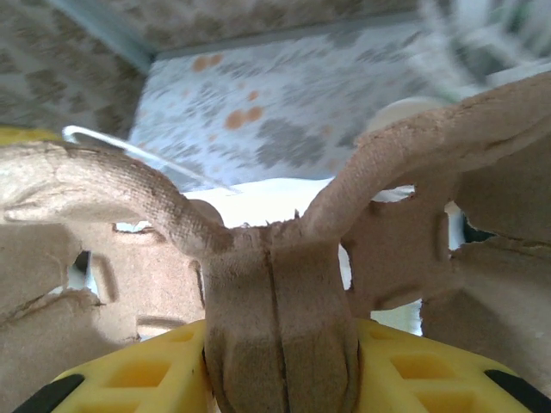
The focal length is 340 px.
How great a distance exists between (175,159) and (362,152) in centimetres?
62.3

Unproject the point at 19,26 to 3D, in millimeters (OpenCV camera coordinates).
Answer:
(-461, -321, 594)

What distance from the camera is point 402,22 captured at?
1.654ft

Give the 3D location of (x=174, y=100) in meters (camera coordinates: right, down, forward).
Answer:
(-0.215, -0.220, 0.696)

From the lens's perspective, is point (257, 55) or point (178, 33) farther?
point (178, 33)

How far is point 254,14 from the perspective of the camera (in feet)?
2.01

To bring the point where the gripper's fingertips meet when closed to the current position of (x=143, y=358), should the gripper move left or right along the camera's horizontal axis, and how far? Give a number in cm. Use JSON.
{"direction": "left", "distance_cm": 3.0}

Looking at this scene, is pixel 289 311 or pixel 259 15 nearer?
pixel 289 311

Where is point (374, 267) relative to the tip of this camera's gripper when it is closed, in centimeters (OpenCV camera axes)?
(2.7, -1.8, 0.3)

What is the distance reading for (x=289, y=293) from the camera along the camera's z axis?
0.231ft

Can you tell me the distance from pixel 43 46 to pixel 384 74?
62.6 centimetres

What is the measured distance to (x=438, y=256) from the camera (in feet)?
0.33

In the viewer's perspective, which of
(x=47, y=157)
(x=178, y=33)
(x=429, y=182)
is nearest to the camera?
(x=47, y=157)

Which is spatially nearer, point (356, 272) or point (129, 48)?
point (356, 272)

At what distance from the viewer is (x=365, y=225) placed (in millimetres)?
92

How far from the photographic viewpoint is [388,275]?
0.324 ft

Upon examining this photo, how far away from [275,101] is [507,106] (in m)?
0.53

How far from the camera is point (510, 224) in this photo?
0.10m

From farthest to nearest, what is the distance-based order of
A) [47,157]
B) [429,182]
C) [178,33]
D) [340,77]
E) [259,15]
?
[178,33] → [259,15] → [340,77] → [429,182] → [47,157]

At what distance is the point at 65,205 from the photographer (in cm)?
7.9

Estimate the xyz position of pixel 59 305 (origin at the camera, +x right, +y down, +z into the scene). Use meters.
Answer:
(-0.069, 0.031, 0.105)

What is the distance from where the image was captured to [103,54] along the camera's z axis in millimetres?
732

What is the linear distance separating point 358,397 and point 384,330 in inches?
0.63

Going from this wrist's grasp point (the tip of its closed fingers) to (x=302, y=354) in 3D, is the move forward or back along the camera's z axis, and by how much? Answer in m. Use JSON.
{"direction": "back", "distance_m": 0.026}

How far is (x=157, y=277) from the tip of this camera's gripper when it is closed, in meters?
0.04

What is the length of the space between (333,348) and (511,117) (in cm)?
6.2
